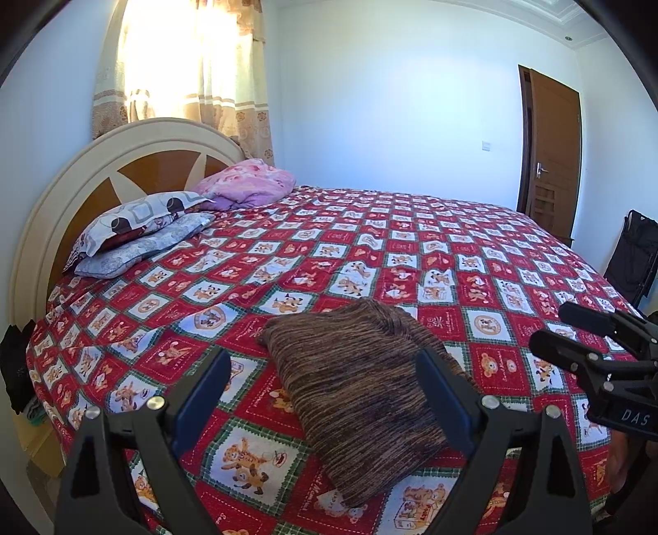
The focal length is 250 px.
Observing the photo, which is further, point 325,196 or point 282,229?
point 325,196

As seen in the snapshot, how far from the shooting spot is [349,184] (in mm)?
2342

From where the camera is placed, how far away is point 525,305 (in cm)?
39.3

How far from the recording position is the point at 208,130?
1217 mm

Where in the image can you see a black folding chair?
(632, 259)

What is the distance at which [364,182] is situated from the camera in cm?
229.4

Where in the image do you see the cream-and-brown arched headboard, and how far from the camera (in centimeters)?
[124,165], 76.8 centimeters

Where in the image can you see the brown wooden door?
(553,152)

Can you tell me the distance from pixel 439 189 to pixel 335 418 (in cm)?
244.7

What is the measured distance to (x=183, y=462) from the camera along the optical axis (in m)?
0.183

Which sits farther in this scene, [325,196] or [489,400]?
[325,196]

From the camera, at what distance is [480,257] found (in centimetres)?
57.8

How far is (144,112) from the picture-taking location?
0.788 meters

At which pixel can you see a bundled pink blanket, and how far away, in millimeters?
[251, 183], 1165 millimeters

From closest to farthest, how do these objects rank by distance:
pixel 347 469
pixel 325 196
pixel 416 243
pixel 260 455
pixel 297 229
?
pixel 347 469 < pixel 260 455 < pixel 416 243 < pixel 297 229 < pixel 325 196

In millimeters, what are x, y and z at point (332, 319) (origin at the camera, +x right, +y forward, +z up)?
(15, 341, -52)

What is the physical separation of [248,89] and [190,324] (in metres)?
1.915

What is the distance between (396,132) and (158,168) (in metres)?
2.019

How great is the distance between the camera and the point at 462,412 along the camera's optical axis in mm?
66

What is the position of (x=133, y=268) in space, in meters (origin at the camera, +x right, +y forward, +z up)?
(-0.535, 0.569, 0.034)

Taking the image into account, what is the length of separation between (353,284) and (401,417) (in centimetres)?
31.2

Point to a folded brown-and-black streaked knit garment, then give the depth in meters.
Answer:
(358, 394), 0.224 meters
